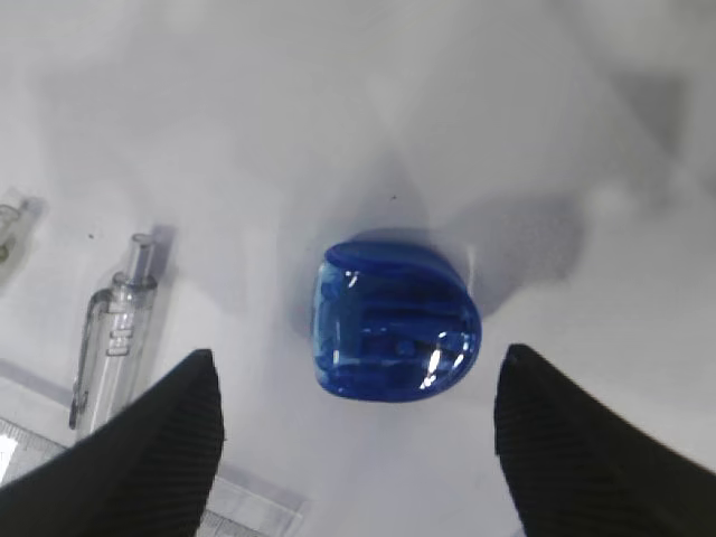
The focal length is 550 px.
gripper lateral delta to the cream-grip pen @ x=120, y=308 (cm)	left 5.8
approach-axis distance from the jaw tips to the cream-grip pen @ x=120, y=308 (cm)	2.2
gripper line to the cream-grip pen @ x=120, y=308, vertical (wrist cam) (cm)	up 0.2
